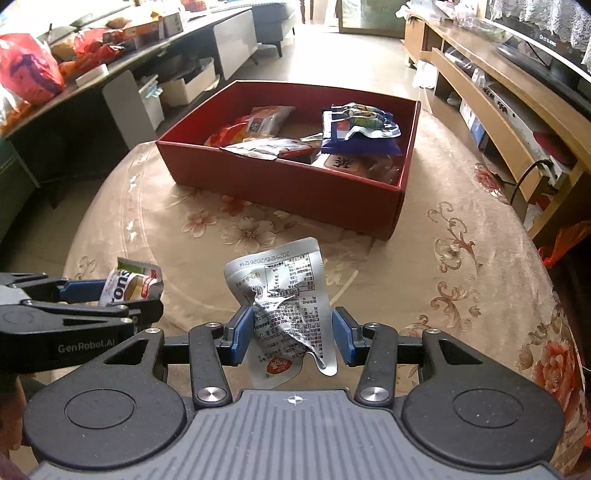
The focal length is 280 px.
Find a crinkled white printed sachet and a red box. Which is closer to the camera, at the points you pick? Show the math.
Crinkled white printed sachet: at (282, 280), depth ≈ 14.7 cm
Red box: at (364, 205), depth ≈ 23.0 cm
Depths: 14.7 < 23.0
Closer: crinkled white printed sachet
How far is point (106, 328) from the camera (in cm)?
11.1
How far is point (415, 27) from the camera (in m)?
0.941
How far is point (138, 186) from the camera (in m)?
0.345
